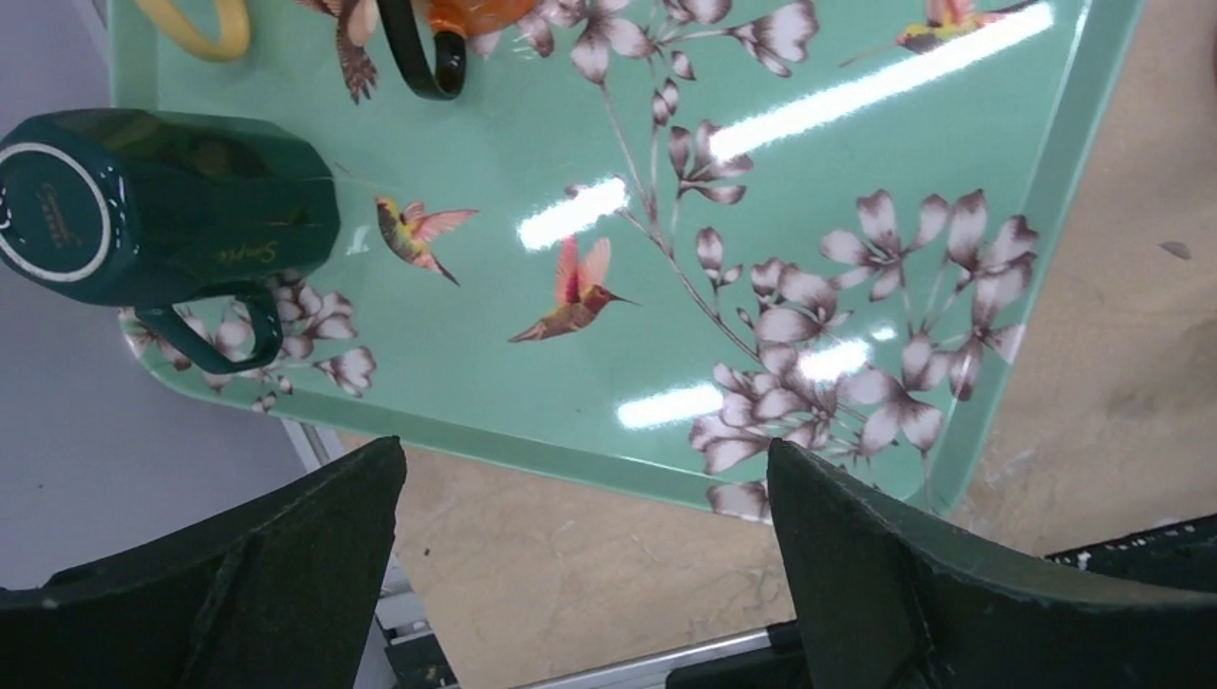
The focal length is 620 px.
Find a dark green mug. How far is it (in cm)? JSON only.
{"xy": [167, 207], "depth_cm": 21.9}
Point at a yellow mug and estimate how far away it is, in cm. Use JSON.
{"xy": [217, 50], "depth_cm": 26.8}
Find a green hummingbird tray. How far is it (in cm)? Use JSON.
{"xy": [695, 244], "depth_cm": 29.8}
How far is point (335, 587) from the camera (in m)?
0.109
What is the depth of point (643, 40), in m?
0.278
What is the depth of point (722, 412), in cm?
31.8
